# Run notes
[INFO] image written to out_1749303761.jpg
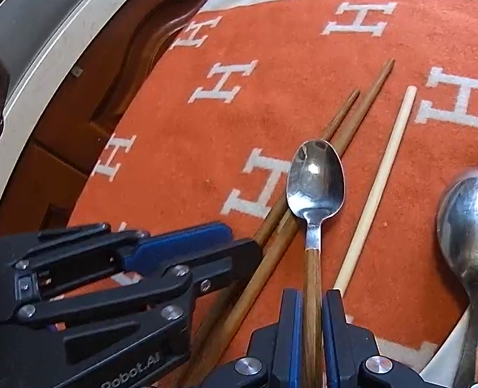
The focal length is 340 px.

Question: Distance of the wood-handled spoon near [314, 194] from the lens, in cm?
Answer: 15.0 centimeters

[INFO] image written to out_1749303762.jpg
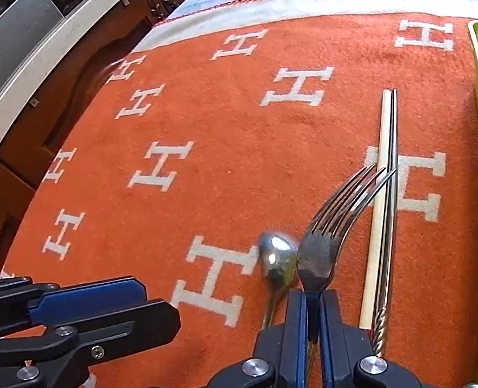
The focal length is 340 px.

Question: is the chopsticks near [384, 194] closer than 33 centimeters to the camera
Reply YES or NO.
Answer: YES

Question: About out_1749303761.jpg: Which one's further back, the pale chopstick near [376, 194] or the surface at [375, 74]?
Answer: the surface at [375, 74]

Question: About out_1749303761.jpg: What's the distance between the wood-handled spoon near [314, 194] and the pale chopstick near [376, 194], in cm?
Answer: 3.0 centimeters

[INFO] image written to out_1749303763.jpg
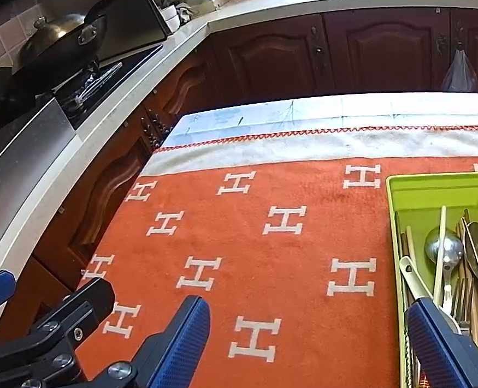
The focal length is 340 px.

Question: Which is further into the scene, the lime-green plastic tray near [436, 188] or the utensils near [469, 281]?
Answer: the lime-green plastic tray

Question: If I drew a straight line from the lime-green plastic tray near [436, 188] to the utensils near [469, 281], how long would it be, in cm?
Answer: 11.5 centimeters

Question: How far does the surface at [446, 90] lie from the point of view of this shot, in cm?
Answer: 82.9 centimeters

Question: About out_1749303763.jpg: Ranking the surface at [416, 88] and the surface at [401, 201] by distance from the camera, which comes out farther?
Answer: the surface at [416, 88]

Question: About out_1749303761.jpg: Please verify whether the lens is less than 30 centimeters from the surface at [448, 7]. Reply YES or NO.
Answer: YES

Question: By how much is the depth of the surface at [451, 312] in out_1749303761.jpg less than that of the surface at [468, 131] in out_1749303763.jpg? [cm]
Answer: 29.4 centimeters

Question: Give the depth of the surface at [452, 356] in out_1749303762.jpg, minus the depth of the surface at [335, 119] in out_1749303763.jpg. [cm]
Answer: -41.8 centimeters

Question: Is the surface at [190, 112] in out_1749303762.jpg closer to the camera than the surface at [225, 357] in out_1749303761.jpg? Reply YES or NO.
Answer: NO

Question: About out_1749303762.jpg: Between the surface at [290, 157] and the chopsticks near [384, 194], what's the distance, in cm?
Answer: 6.4 centimeters

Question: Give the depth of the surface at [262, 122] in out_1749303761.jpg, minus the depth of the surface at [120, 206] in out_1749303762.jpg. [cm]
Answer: -4.0 centimeters

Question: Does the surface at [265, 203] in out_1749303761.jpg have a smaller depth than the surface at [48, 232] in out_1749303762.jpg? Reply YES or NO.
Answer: YES

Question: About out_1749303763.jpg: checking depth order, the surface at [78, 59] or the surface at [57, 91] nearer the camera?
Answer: the surface at [78, 59]

